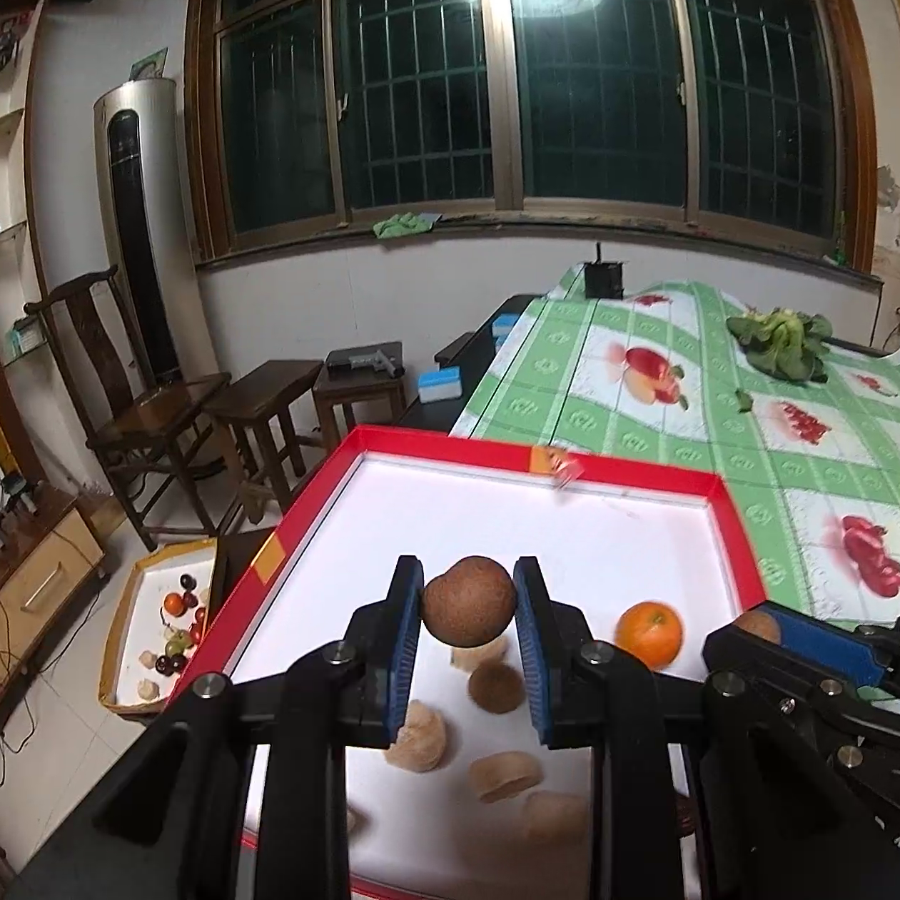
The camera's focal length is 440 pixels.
Query: Left or right: which way does the red-rimmed white tray located at (629, 534) travel to reach the small round brown fruit located at (470, 602) in this shot?
Result: Left.
Query: With respect to the camera, is the red-rimmed white tray located at (629, 534) moved farther or closer when it's brought to the small round brown fruit located at (470, 602)?
Result: Closer.
Query: is the small round brown fruit located at (470, 602) too wide for a gripper opening of 10mm? Yes or no?
Result: Yes.
